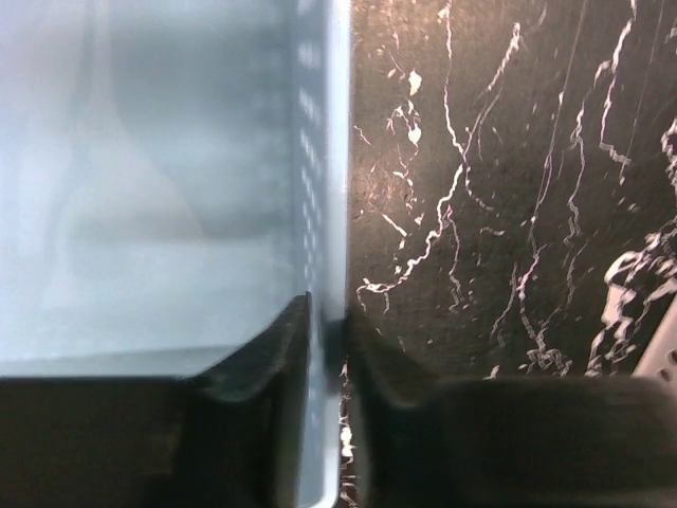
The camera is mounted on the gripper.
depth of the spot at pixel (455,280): 0.225 metres
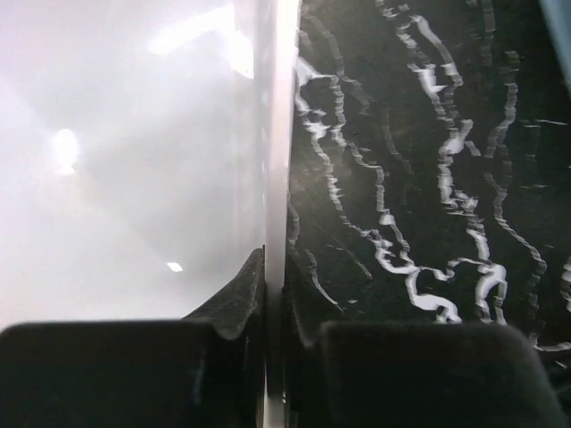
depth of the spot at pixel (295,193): 0.194 metres
